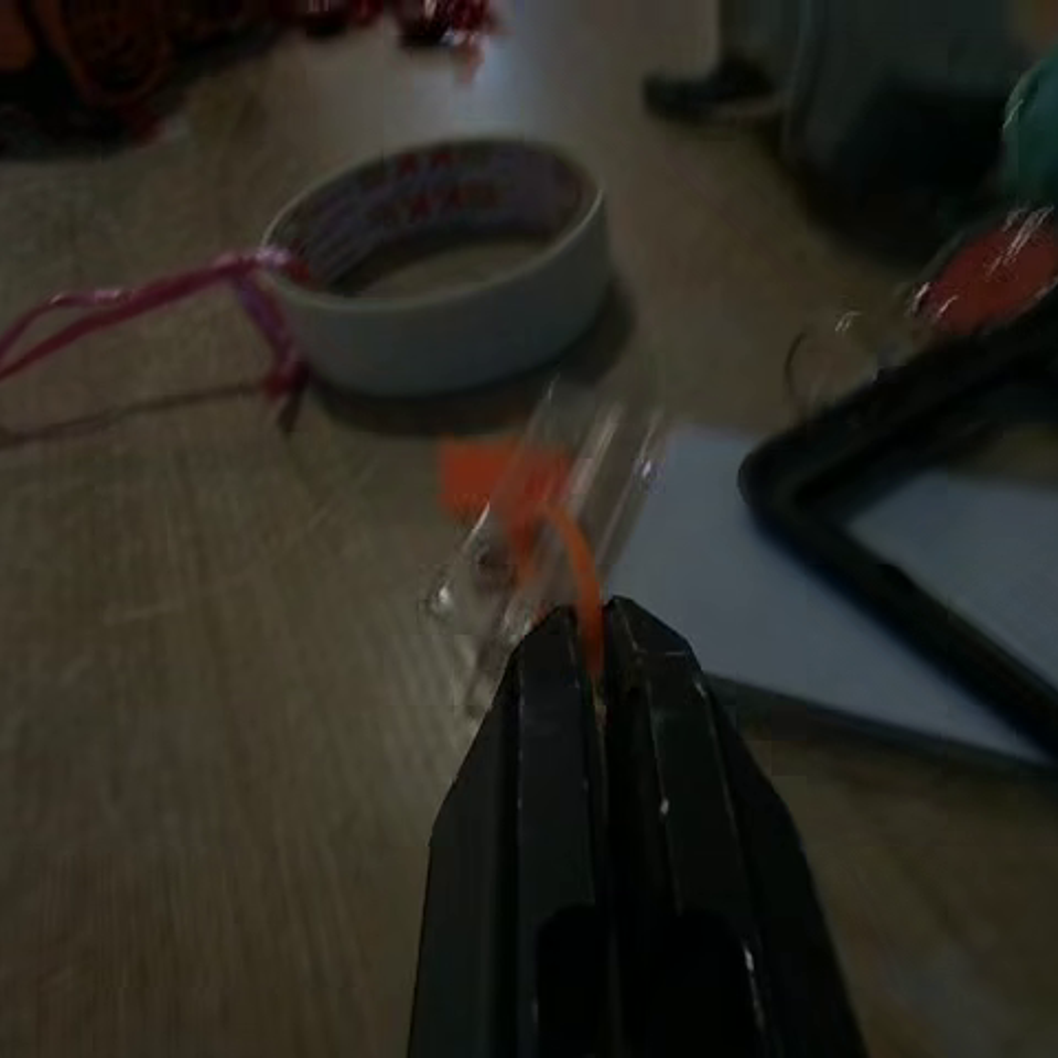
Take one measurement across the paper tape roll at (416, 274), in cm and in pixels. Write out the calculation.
Physical size ≈ 7.7 cm
Endpoints: (287, 311), (605, 220)
Size in pixels = sqrt((605 - 287)^2 + (311 - 220)^2) = 331 px
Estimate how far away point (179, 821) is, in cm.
14.1
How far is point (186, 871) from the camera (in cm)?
13.5
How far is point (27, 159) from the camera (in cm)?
34.6
